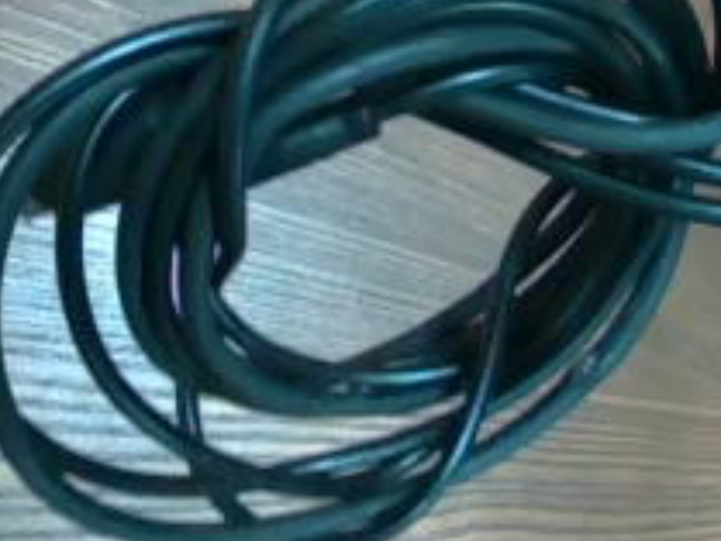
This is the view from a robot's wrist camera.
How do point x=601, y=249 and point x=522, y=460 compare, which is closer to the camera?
point x=601, y=249
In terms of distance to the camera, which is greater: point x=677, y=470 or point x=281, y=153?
point x=677, y=470
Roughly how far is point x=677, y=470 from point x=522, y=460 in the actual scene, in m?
0.150
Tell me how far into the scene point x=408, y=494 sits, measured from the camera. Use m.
0.149
